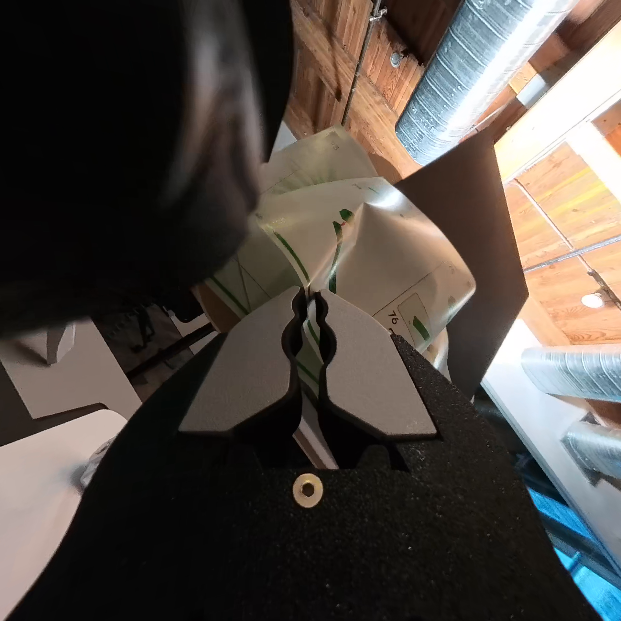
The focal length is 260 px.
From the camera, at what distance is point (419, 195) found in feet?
0.897

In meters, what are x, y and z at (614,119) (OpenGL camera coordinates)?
(1.794, 1.129, -1.540)

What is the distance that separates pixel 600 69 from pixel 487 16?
2.045ft

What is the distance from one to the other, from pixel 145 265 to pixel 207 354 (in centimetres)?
4.4

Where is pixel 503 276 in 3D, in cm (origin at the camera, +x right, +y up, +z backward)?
(28.9, 5.1, -39.1)

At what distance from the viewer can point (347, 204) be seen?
0.158 m

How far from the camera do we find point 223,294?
14.9 centimetres

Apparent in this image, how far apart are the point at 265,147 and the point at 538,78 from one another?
2396 millimetres

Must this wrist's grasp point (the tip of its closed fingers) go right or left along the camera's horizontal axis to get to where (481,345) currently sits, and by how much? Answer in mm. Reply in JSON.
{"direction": "right", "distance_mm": 232}

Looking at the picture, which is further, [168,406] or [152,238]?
[168,406]

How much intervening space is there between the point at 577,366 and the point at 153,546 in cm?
301.5

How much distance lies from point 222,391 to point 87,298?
0.131 ft

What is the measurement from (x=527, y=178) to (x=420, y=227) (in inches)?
113.49

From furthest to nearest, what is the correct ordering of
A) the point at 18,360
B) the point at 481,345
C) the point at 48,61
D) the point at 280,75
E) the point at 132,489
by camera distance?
the point at 481,345 > the point at 18,360 > the point at 280,75 > the point at 132,489 > the point at 48,61

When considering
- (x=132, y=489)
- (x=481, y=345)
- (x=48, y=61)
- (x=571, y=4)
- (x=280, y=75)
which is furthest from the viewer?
(x=571, y=4)

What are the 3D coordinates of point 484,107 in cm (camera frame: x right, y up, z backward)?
(104.3, 122.2, -156.6)

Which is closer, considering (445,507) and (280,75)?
(445,507)

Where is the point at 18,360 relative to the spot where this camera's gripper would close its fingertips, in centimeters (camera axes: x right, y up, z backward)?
(-23.2, -4.9, -6.3)

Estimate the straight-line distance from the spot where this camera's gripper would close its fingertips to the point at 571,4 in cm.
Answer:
196.8

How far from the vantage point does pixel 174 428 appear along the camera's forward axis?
6.4 cm

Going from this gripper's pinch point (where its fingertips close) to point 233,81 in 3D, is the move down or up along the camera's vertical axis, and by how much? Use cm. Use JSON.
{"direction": "up", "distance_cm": 3.5}

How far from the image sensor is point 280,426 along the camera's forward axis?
0.229ft

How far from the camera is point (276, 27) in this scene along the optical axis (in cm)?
7.4

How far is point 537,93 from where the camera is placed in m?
1.587

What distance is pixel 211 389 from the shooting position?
0.073 m

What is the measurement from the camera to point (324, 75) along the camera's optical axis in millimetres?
2983

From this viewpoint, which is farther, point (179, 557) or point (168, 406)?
point (168, 406)
